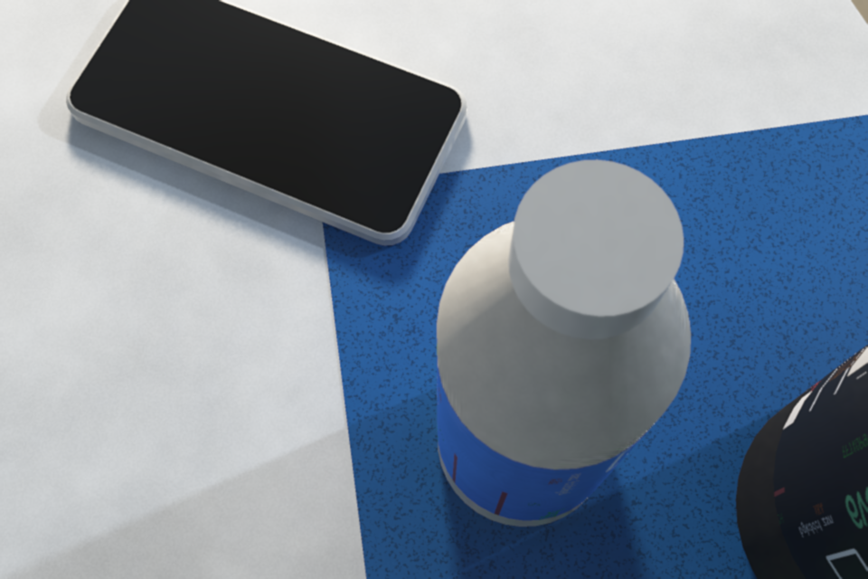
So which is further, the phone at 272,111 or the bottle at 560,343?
The phone.

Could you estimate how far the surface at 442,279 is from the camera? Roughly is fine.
Around 36 centimeters.

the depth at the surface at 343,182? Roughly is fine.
Around 36 centimeters.

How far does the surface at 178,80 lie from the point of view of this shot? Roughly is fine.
Around 38 centimeters.

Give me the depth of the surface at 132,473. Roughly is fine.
Around 34 centimeters.

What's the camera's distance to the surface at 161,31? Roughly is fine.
Around 39 centimeters.

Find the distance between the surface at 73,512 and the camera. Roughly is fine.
Around 33 centimeters.

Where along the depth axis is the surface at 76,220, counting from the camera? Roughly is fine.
Around 37 centimeters.

